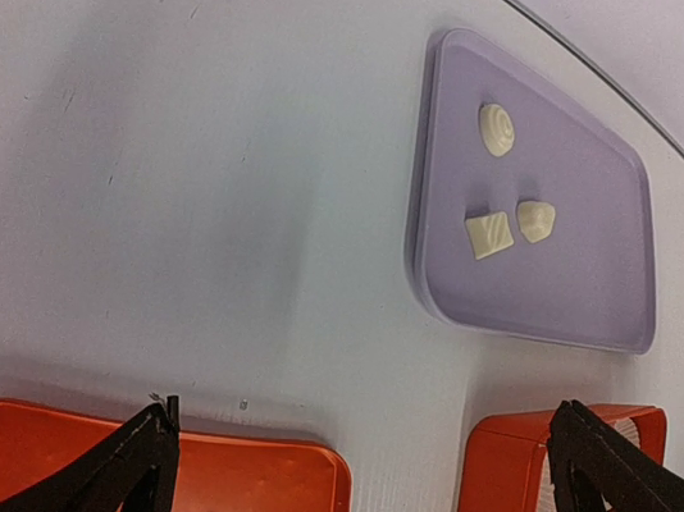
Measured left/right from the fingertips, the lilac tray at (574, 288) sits 16.9 centimeters right.
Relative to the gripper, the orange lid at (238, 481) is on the left.
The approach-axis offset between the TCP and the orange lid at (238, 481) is 4.1 centimeters.
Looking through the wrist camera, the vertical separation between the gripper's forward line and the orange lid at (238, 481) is 10.2 centimeters down.
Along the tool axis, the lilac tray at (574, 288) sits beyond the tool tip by 20.4 centimeters.
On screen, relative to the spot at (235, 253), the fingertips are lower.
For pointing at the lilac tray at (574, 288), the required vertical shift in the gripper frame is down.
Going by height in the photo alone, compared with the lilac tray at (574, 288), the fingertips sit lower.
